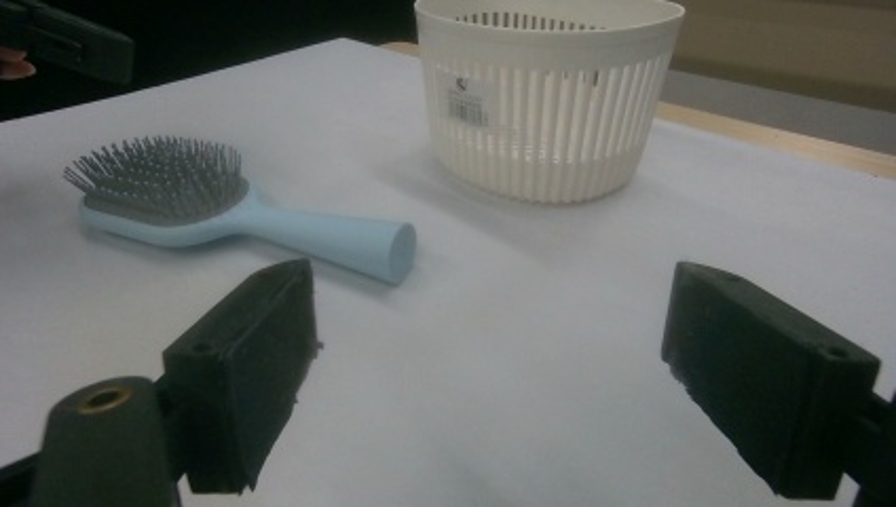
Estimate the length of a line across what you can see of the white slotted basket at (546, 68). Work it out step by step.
True size ≈ 13.7 cm
Edge pixels: (427, 101), (656, 101)
Size in the image = 656 − 427 = 229 px
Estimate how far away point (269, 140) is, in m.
0.371
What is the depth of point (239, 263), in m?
0.253
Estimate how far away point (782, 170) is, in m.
0.315
